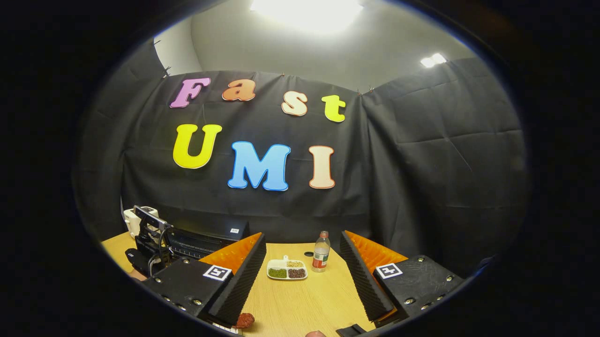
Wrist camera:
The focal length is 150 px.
what is distance of point (232, 90) to the camera
a) 79.6 centimetres
b) 37.4 centimetres
a
Taking depth into account, what's the distance between point (232, 90) and point (305, 209)?
a) 54.9 centimetres
b) 98.8 centimetres
b
Give the depth of point (290, 143) relative to the camera.
a) 86.6 centimetres
b) 176.2 centimetres
a
What depth does the camera see point (303, 99) at?
a) 945.3 centimetres
b) 438.0 centimetres
c) 94.0 centimetres
d) 202.9 centimetres
c
Work out how far point (404, 111) is from the camera's viewpoint.
a) 35.9 centimetres
b) 77.3 centimetres
c) 358.5 centimetres
d) 166.5 centimetres
b
Point (335, 161) — depth?
a) 45.8 centimetres
b) 93.2 centimetres
b
Point (299, 179) is how far from the camera?
a) 23.0 centimetres
b) 44.2 centimetres
c) 84.9 centimetres
c
